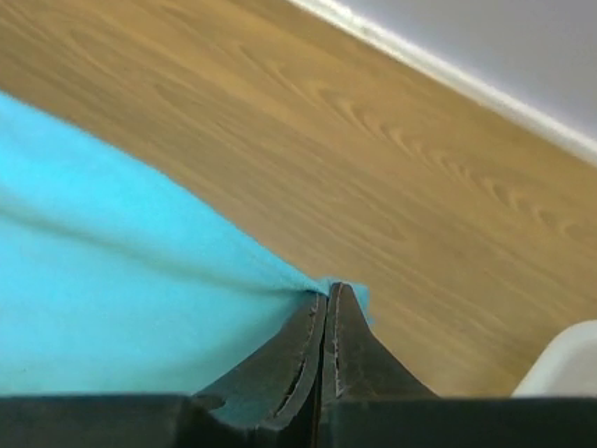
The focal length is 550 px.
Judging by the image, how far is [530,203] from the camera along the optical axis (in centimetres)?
43.0

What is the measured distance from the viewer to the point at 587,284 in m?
0.40

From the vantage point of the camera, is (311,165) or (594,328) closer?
(594,328)

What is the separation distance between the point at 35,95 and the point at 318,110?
275 millimetres

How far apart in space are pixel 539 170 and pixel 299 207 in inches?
7.90

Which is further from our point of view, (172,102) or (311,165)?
(172,102)

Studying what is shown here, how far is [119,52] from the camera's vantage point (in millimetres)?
550

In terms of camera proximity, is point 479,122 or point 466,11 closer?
point 466,11

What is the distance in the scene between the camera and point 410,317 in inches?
16.36

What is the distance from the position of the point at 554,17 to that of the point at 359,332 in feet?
1.16

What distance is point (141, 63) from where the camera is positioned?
54.1cm

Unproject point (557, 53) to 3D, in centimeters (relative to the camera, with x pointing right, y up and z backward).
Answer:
(19.3, 12.7, -39.5)

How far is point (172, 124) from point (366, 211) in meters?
0.20

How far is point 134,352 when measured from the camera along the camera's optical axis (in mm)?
250

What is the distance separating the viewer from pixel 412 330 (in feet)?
1.35

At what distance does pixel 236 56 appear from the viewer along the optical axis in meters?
0.53

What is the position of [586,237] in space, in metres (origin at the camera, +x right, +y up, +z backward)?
(0.226, -0.011, -0.413)

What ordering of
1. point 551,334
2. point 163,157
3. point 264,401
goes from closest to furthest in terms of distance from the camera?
1. point 264,401
2. point 551,334
3. point 163,157

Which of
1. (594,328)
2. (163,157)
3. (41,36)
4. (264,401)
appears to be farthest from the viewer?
(41,36)

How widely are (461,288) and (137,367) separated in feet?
0.85

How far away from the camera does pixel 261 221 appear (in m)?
0.46

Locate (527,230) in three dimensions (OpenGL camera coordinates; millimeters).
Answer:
(182, -6, -422)

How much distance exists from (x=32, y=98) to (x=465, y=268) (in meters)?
0.43
